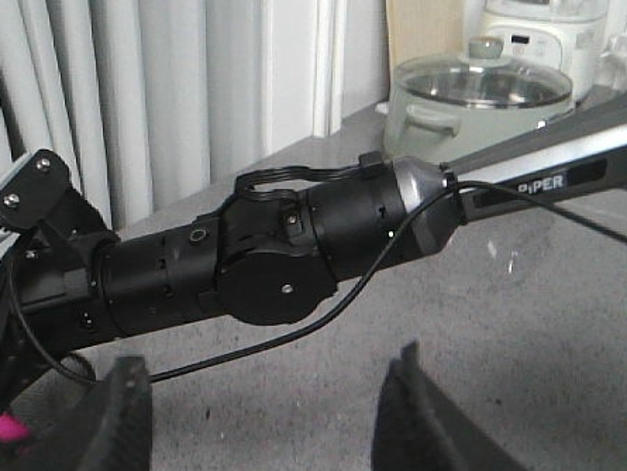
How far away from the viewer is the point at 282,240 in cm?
35.4

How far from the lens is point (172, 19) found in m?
0.82

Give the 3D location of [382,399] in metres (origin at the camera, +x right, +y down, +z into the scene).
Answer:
(0.011, 0.026, 0.111)

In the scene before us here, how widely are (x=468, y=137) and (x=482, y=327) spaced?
29.4 cm

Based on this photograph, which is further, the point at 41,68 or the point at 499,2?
the point at 499,2

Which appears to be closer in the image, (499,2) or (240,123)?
(240,123)

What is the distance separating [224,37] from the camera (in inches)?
35.73

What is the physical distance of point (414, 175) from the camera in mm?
347

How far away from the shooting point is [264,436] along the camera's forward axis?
556 millimetres

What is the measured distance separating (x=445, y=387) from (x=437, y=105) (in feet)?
1.32

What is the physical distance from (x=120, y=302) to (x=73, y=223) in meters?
0.05

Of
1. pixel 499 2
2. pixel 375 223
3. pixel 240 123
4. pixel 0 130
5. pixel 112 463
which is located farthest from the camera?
pixel 499 2

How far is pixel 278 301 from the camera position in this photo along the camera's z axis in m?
0.36

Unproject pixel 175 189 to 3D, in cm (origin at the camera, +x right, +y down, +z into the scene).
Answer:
(-18.7, -6.2, 92.8)

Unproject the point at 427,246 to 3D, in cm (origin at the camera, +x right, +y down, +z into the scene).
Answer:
(5.6, 0.5, 34.7)

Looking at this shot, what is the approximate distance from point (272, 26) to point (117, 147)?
0.30 meters

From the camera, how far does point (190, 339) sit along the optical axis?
654 millimetres

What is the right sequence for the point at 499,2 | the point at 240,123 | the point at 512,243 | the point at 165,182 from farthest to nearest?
the point at 499,2 → the point at 240,123 → the point at 165,182 → the point at 512,243

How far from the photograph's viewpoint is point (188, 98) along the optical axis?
34.53 inches

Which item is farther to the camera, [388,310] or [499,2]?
[499,2]

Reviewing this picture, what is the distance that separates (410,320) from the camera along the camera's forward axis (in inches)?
27.14

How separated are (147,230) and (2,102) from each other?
8.80 inches

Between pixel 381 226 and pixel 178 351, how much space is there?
13.75 inches
